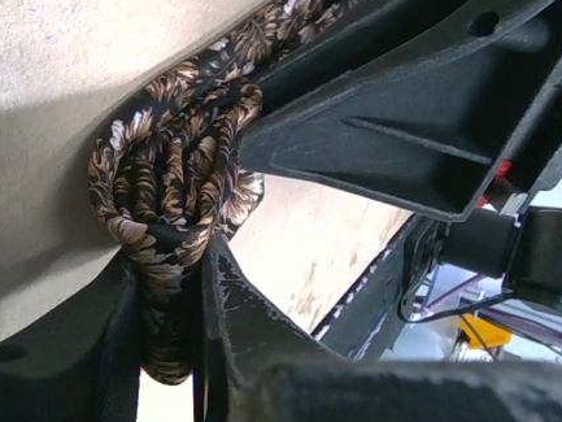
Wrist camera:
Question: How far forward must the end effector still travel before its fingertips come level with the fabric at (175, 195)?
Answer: 0.009 m.

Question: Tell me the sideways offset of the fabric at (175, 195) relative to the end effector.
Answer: 0.001 m left.

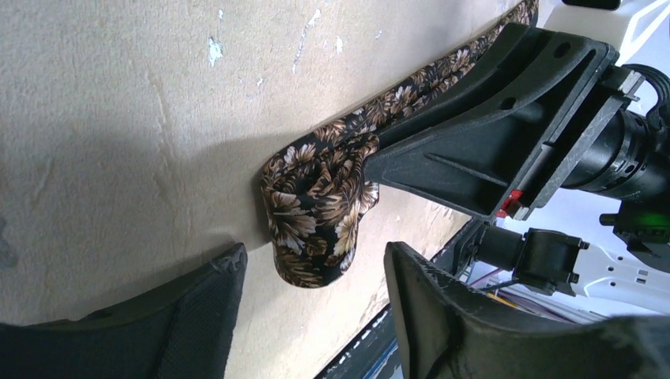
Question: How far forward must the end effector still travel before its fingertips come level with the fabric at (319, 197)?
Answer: 0.012 m.

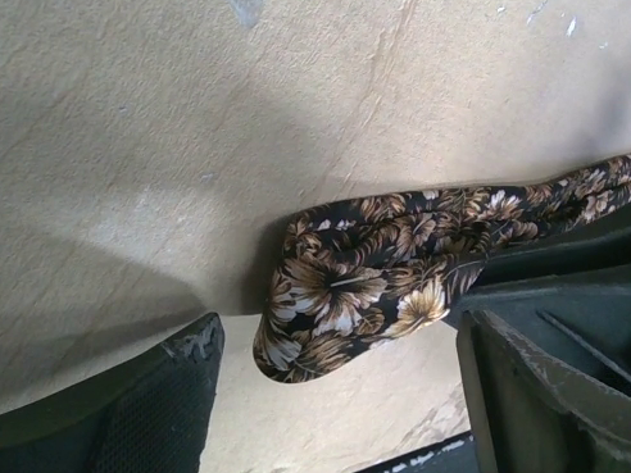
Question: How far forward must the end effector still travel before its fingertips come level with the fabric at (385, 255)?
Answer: 0.033 m.

